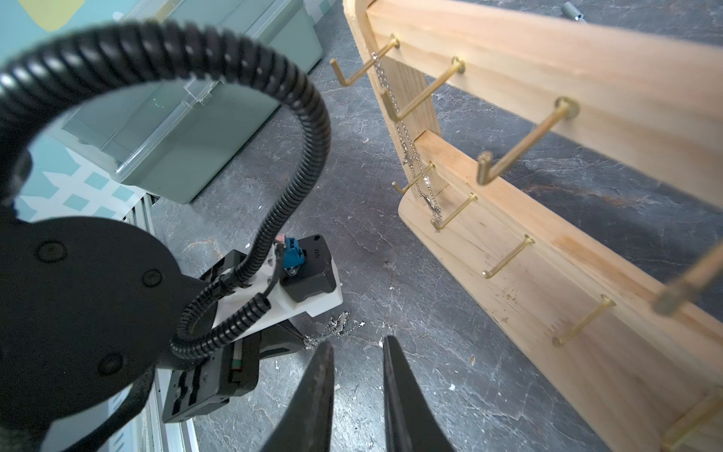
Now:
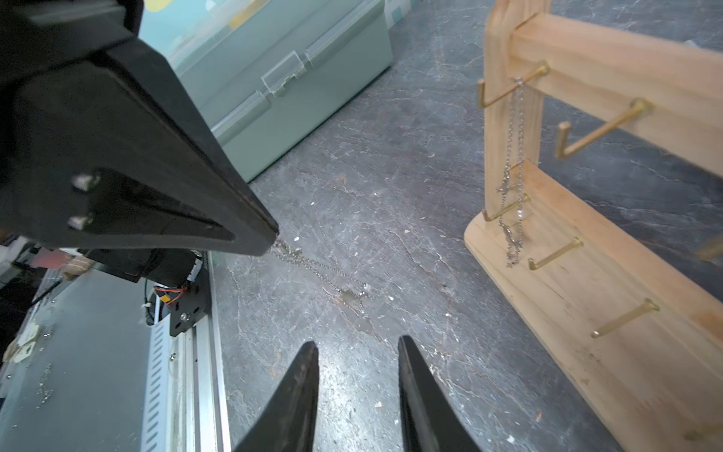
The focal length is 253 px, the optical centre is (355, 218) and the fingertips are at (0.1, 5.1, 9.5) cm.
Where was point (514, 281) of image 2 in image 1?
[442, 244]
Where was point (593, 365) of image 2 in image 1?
[510, 304]
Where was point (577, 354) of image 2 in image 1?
[497, 298]
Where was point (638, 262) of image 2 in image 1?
[514, 204]
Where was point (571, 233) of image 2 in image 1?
[467, 189]
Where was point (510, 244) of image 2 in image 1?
[432, 211]
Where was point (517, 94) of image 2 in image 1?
[377, 68]
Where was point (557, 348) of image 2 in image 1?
[482, 297]
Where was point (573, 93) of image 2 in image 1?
[419, 60]
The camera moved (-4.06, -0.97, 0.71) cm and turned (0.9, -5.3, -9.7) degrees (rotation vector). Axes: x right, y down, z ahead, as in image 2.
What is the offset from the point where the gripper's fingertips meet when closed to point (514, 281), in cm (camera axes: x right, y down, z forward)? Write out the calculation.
Same point in image 1: (442, 244)
Lens distortion: small
With the camera's turn undone = (442, 244) rotated by (-0.9, 5.3, 9.7) degrees = (463, 266)
Disparity in x = 463 − 514 = -51 px
Pixels from centre = 463 − 355 = 108 px
Depth = (focal length × move right − pixels from centre × move ahead) / disparity = (253 × (-4.06) − 108 × 0.71) / (-51) = (-1027.18 − 76.68) / (-51) = -1103.86 / (-51) = 21.6 cm
Right of the camera ≈ 13.6 cm
Down from the camera ≈ 5.0 cm
Offset = (right, down, depth) − fingertips = (13.6, 5.0, 21.6) − (0.1, 5.1, 9.5) = (13.5, -0.1, 12.1) cm
Between the fingers? no
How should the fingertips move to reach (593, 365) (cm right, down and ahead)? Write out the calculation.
Same point in image 1: (510, 304)
Lens distortion: small
With the camera's turn undone = (510, 304) rotated by (-0.9, 5.3, 9.7) degrees = (527, 343)
Disparity in x = 527 − 593 = -66 px
Pixels from centre = 527 − 355 = 172 px
Depth = (focal length × move right − pixels from centre × move ahead) / disparity = (253 × (-4.06) − 172 × 0.71) / (-66) = (-1027.18 − 122.12) / (-66) = -1149.3 / (-66) = 17.4 cm
Right of the camera ≈ 16.4 cm
Down from the camera ≈ 9.4 cm
Offset = (right, down, depth) − fingertips = (16.4, 9.4, 17.4) − (0.1, 5.1, 9.5) = (16.3, 4.3, 7.9) cm
Between the fingers? no
